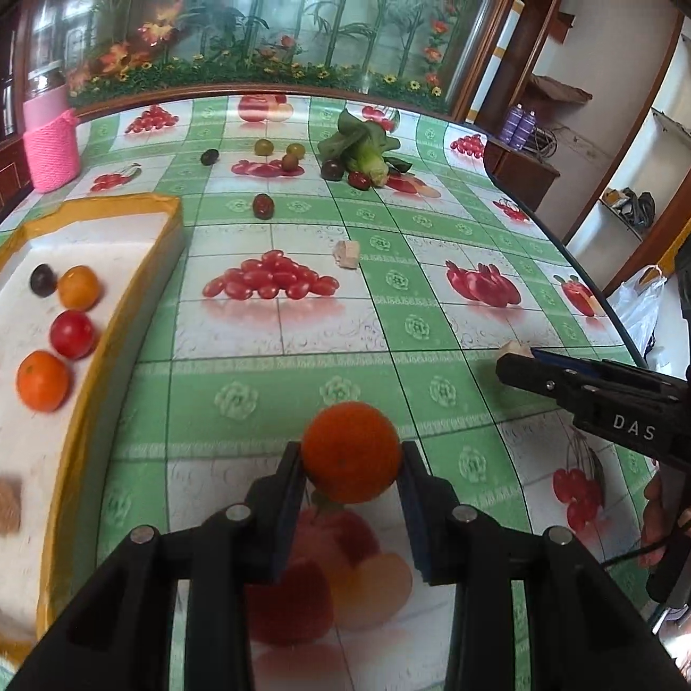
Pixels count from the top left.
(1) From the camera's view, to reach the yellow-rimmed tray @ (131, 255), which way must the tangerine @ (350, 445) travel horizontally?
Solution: left
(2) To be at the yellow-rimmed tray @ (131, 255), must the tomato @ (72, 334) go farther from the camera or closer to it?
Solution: farther
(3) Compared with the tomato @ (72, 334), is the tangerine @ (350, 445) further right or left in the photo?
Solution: right
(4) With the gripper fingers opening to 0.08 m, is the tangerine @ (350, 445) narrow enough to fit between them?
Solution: yep
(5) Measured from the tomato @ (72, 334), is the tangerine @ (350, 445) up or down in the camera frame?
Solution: down
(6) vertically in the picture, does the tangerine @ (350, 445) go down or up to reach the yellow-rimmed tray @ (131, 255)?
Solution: up
